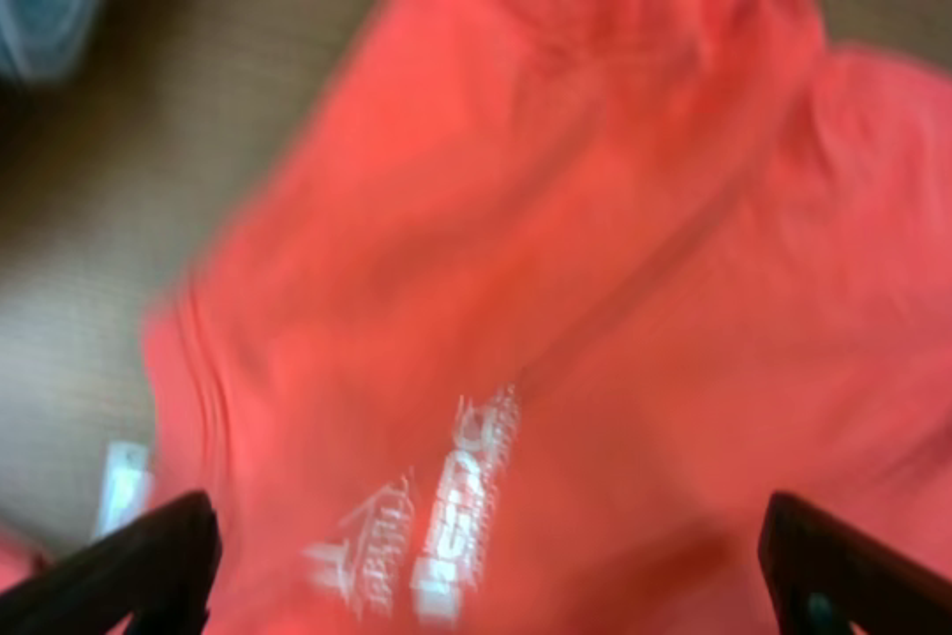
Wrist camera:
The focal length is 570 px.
[request] With respect to the gripper, is the red cloth seen at (624,281) located on the left or on the right?
[reply] Easy: right.
